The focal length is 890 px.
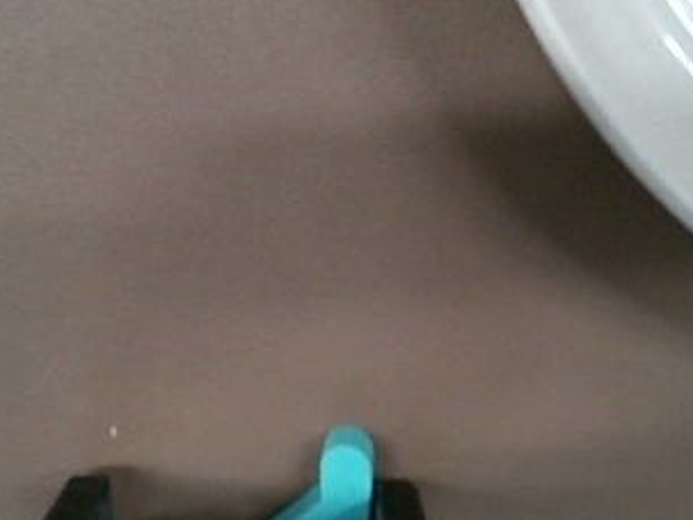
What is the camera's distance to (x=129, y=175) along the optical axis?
0.473 feet

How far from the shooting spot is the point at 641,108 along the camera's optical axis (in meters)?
0.117

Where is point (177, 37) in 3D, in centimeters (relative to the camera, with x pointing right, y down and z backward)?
(-2.7, -3.5, -13.8)

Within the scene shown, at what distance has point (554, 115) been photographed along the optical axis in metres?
0.140

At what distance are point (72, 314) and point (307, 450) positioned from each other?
4.7 centimetres

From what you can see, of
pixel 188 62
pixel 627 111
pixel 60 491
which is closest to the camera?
pixel 627 111

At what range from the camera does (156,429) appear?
0.512 ft

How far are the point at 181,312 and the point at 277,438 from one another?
0.091 feet

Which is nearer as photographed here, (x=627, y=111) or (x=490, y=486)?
(x=627, y=111)

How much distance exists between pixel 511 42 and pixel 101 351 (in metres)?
0.086

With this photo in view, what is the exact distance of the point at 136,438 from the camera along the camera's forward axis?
157 millimetres

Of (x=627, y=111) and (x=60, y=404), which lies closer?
(x=627, y=111)

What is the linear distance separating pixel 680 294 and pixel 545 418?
0.099 ft

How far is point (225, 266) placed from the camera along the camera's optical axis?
0.148m

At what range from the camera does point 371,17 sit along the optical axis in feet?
0.447

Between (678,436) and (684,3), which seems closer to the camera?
(684,3)

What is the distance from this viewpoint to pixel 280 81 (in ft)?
0.458

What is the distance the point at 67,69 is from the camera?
14.0cm

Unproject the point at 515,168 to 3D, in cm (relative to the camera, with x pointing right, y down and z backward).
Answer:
(2.7, -1.5, -14.2)

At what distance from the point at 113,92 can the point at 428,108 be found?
0.051 metres

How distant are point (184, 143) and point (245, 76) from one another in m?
0.015

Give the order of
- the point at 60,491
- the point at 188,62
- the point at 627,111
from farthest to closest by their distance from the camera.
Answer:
1. the point at 60,491
2. the point at 188,62
3. the point at 627,111

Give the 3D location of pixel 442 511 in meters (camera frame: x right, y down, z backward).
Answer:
(0.017, 0.044, -0.159)
